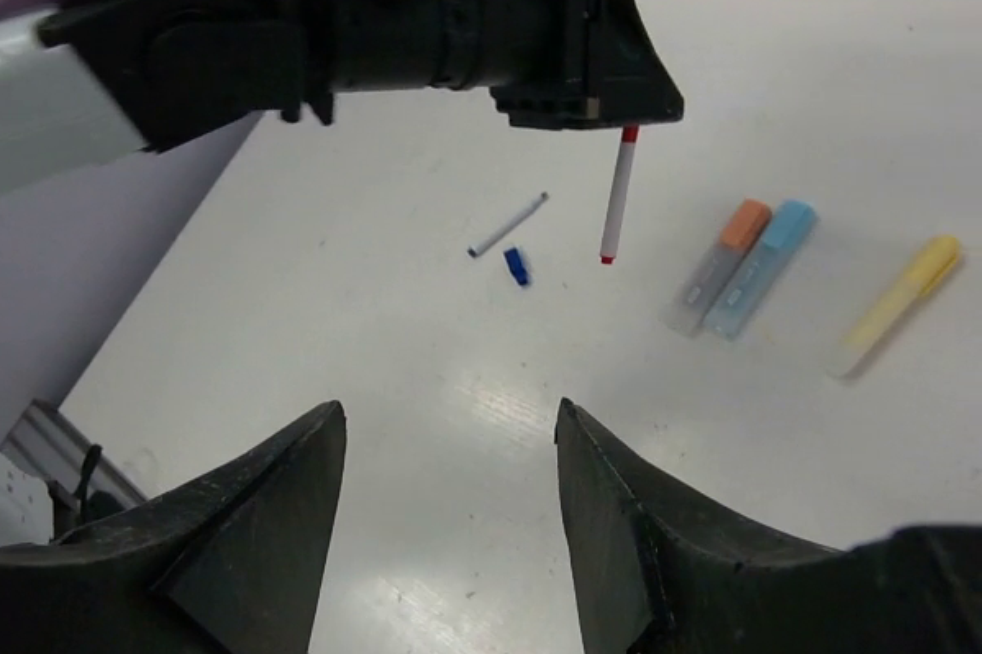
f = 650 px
(1) Please estimate the fingertips' distance from the translucent light blue highlighter at column 782, row 236.
Solution: ~40.8 cm
